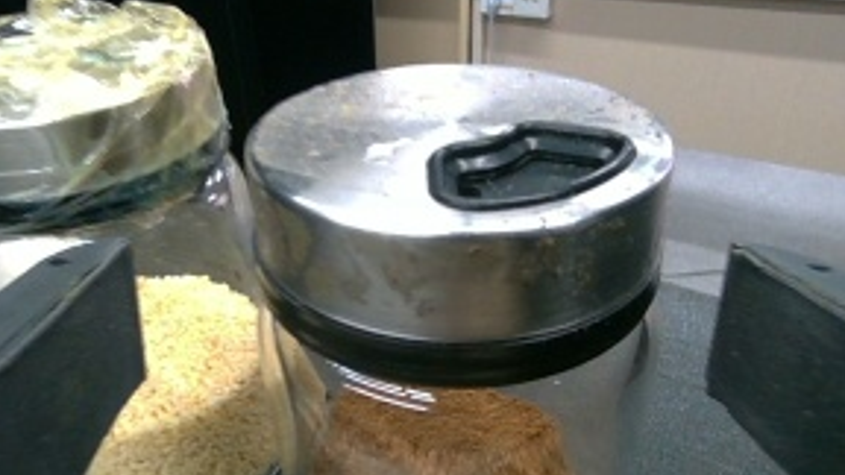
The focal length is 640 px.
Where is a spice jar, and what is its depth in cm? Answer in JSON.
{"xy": [388, 344], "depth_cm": 7.0}
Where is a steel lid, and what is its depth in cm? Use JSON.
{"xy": [479, 227], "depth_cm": 6.3}
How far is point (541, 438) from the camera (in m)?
0.079
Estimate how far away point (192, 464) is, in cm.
14.3
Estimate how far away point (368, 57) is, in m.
1.380
